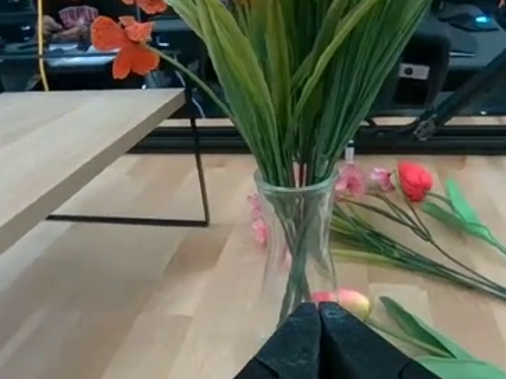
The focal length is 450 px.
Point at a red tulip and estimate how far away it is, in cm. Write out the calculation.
Location: (416, 179)
Edge pixels: (397, 165), (426, 193)
Size in pixels = √((426 - 397)² + (193 - 165)²) = 40 px
Physical size ≈ 4.6 cm
Distance from the camera = focal length × physical size / size in pixels = 450 × 4.6 / 40 = 51.8 cm
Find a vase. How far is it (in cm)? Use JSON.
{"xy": [299, 268], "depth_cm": 24.9}
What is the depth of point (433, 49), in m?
0.329
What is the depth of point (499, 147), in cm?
61.4
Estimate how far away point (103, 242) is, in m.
0.479
